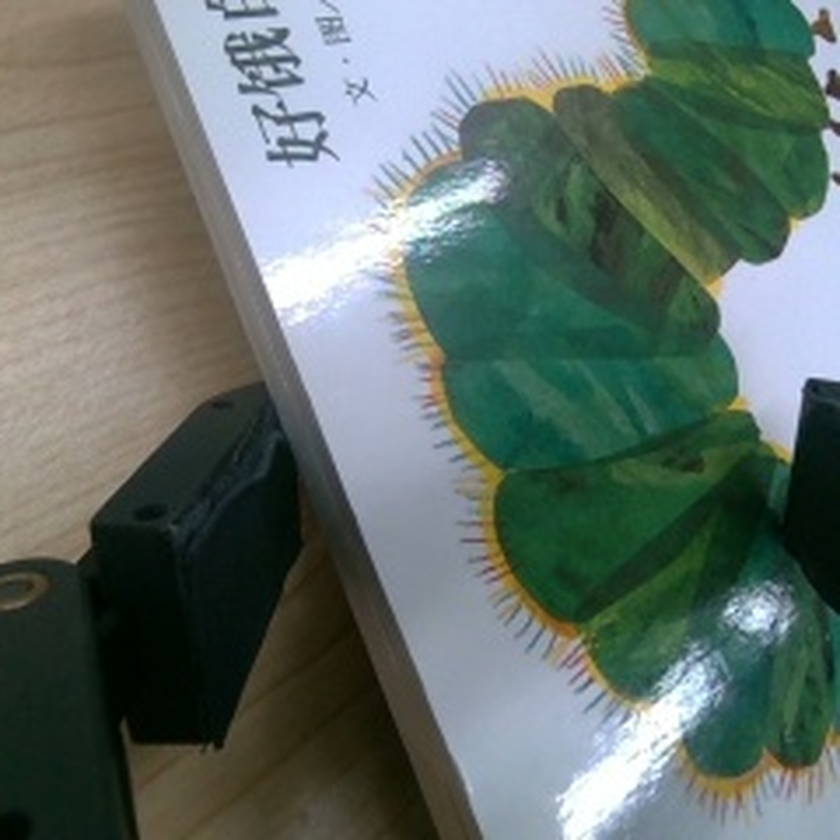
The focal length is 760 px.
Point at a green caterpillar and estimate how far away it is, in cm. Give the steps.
Position in the image: (614, 187)
Endpoints: (612, 80), (689, 766)
Size in pixels = √((689 - 612)² + (766 - 80)²) = 690 px
Physical size ≈ 8.3 cm
Depth = focal length · physical size / size in pixels = 760 · 8.3 / 690 = 9.1 cm
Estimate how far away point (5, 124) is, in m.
0.110
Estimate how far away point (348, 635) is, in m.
0.118
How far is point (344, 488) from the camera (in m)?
0.074
